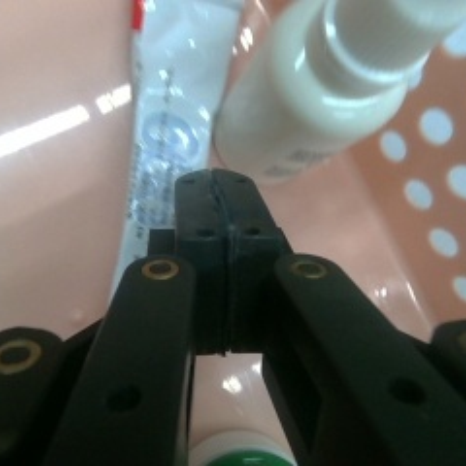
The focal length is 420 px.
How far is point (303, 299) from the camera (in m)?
0.07
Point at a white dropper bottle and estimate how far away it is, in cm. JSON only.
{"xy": [317, 92], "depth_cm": 7.8}
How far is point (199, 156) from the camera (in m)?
0.12
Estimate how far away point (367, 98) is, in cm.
7.7
